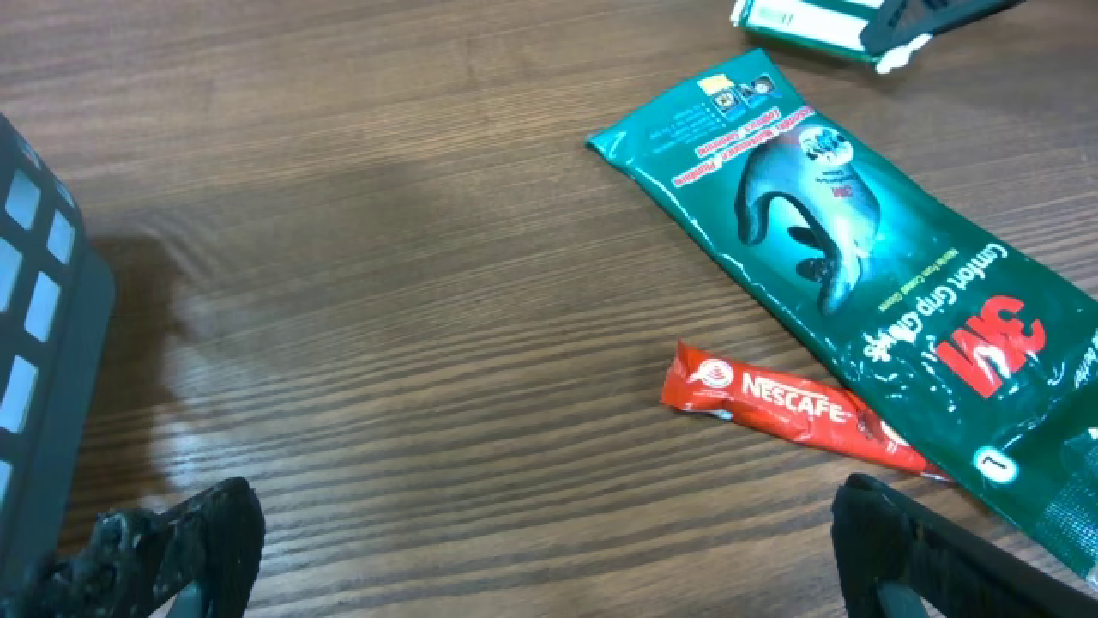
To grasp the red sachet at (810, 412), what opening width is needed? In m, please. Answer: 0.028 m.
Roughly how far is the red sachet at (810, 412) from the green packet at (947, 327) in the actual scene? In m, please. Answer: 0.086 m.
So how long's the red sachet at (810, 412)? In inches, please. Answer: 4.2 in.
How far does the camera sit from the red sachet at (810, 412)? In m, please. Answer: 0.244 m.
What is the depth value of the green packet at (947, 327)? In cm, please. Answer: 26.3 cm.
